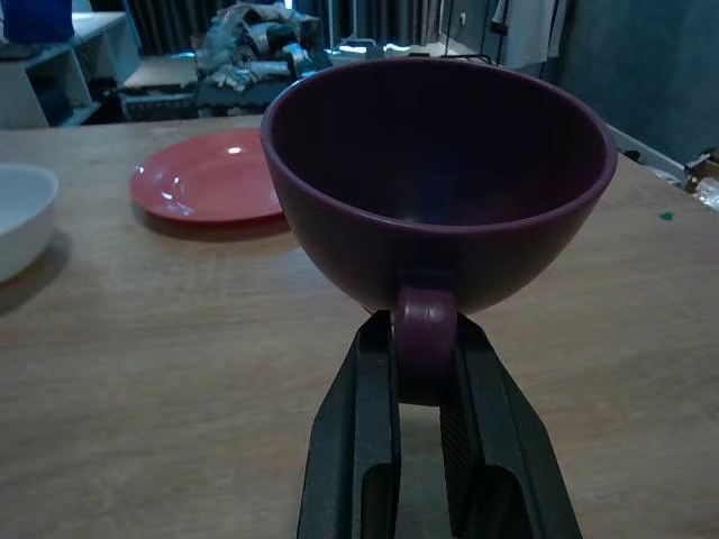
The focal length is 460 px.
The point at [212, 297] appears at a camera distance of 30.7 cm.
The point at [421, 336] appears at a camera distance of 8.4 cm.
The point at [109, 334] appears at a camera distance of 28.0 cm.
The point at [96, 334] appears at a camera distance of 28.0 cm.
The point at [511, 330] appears at a camera distance of 27.7 cm.
The point at [110, 197] appears at a camera distance of 42.7 cm.
In this image, the depth of the point at [36, 250] is roughly 32.0 cm.
The point at [212, 297] and the point at [511, 330] are 19.5 cm apart.
